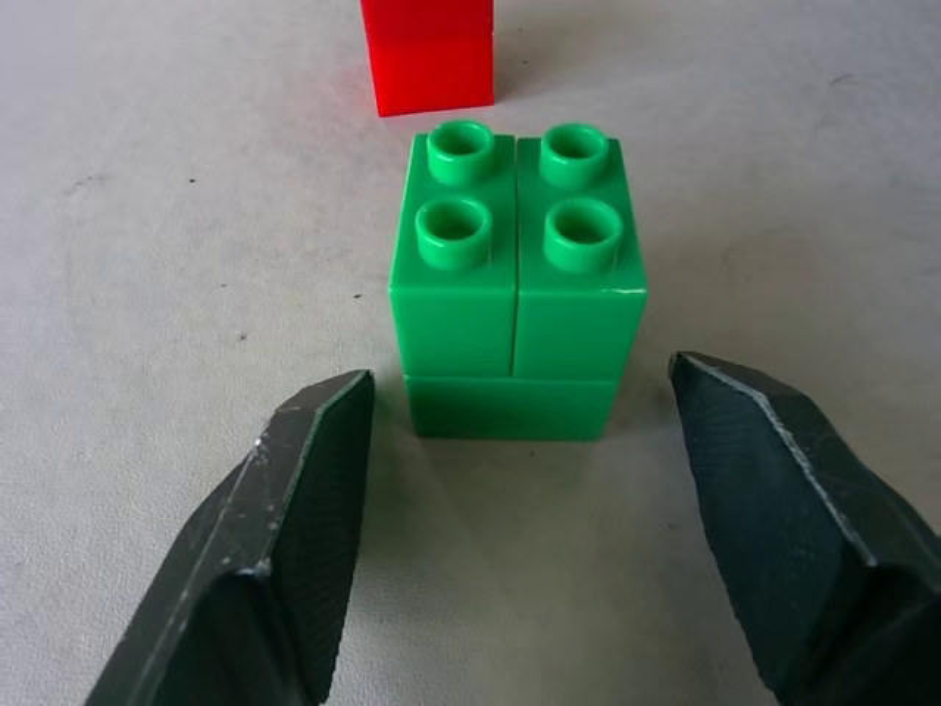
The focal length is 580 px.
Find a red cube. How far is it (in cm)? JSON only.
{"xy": [430, 59], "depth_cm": 14.1}
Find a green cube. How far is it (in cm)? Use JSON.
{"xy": [524, 316], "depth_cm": 7.6}
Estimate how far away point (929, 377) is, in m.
0.10
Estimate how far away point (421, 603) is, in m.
0.09
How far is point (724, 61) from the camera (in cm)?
16.3
